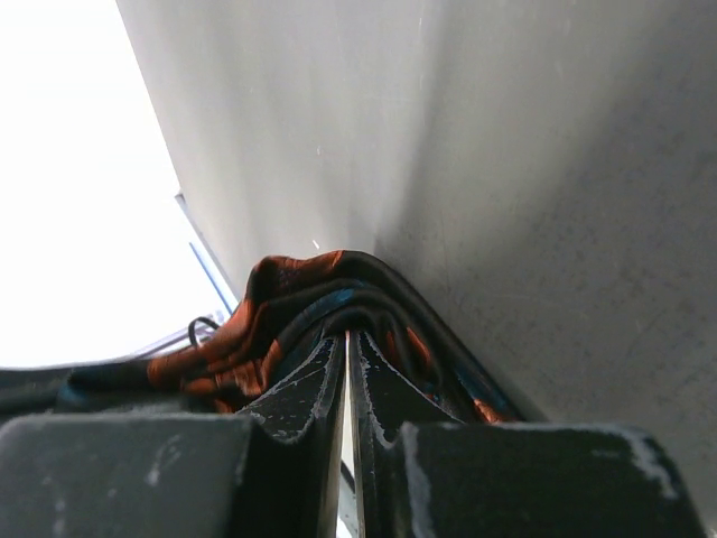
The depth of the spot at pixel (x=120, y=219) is 57.9 centimetres.
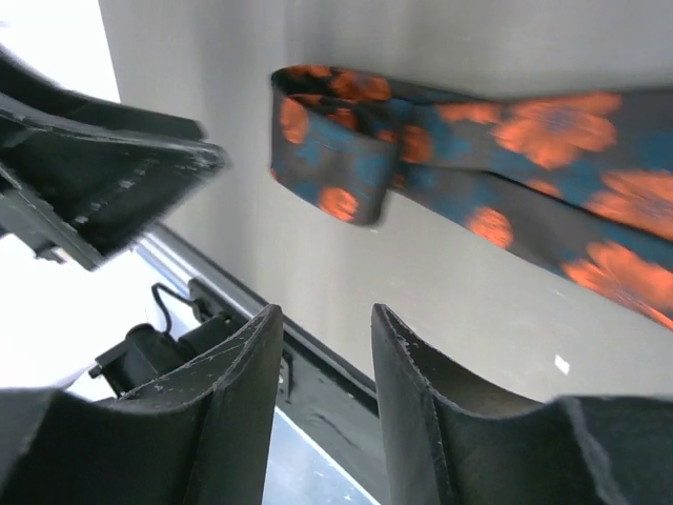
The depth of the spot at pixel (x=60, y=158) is 18.2 centimetres.
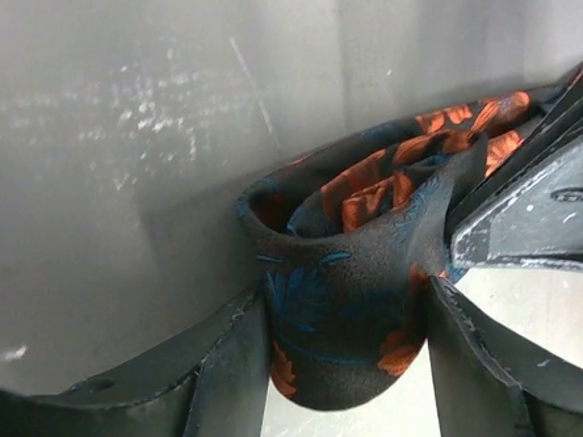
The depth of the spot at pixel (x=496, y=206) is 14.5 centimetres.
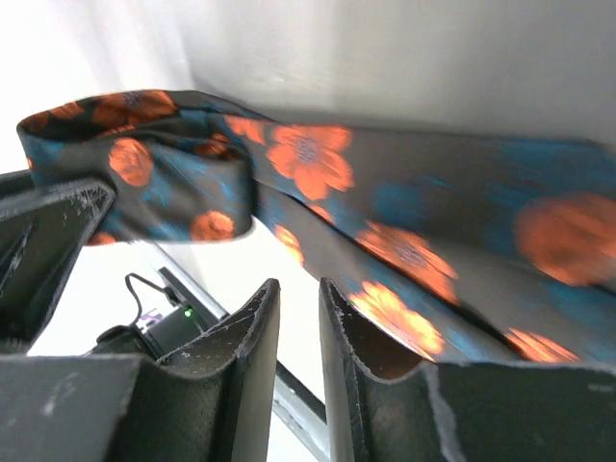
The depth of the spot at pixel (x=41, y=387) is 3.2 centimetres.
